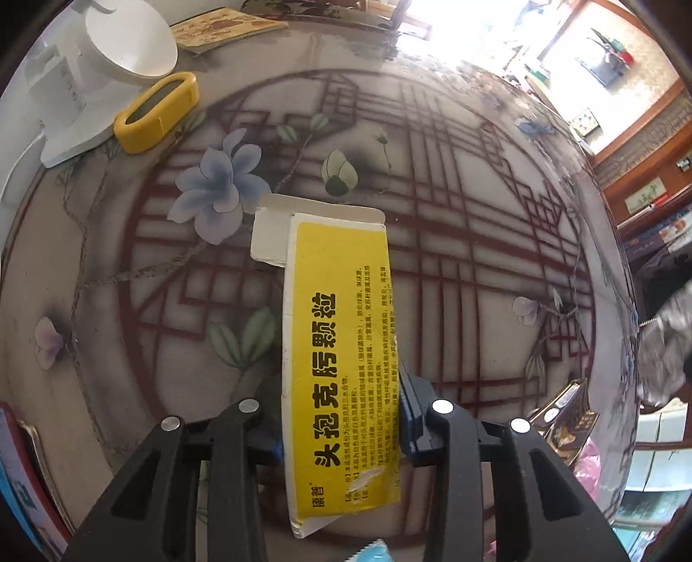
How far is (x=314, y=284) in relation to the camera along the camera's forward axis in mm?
88

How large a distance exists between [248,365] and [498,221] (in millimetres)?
208

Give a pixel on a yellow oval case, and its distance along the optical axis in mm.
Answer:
[158, 112], 124 mm

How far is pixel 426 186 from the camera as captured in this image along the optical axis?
17.9 centimetres

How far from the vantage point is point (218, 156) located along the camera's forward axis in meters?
0.152

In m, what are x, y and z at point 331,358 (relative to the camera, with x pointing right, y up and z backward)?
(-0.005, -0.021, -0.083)

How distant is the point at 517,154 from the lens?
23.6 centimetres

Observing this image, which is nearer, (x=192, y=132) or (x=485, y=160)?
(x=192, y=132)

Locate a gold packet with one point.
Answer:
[566,410]

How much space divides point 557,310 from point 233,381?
251mm

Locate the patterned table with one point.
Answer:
[454,260]

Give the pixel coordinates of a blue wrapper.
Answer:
(371, 553)

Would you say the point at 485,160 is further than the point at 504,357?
Yes

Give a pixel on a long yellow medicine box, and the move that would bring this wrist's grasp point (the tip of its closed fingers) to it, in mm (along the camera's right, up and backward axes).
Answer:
(337, 345), offset (-2, 17, 46)

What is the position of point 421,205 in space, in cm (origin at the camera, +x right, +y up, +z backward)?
(5.2, 5.9, -17.2)

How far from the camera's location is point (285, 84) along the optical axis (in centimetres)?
18.8

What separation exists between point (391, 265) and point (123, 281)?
6.41 inches

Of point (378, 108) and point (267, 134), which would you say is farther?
point (378, 108)

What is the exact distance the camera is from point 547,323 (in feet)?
0.565

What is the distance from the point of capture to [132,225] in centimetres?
12.6

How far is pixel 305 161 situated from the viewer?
163 millimetres

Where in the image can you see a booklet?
(221, 30)

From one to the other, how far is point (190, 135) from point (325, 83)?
13.6cm
